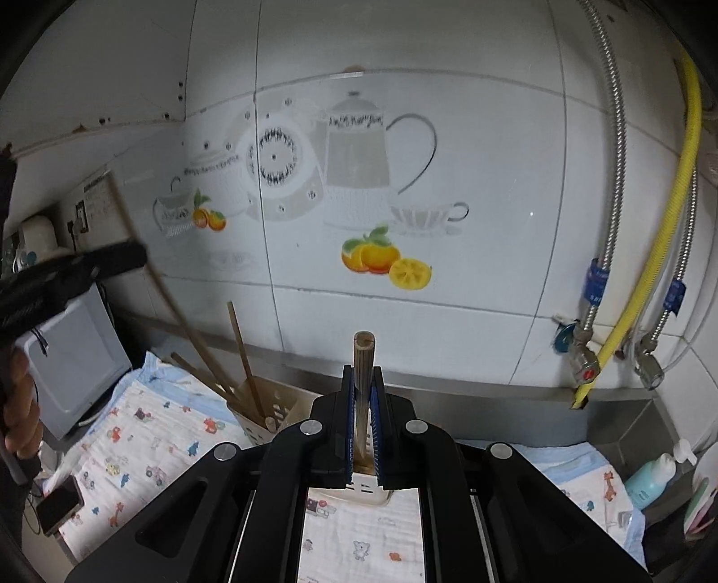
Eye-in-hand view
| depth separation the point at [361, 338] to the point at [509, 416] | 22.2 centimeters |
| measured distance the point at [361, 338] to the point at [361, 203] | 20.5 centimeters |
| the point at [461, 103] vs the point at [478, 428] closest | the point at [461, 103] |
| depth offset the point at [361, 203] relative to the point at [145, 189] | -5.8 centimeters |
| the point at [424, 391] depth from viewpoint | 33.7 centimeters |
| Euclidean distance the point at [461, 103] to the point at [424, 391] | 33.3 centimeters |
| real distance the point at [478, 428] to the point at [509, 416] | 5.0 centimeters |
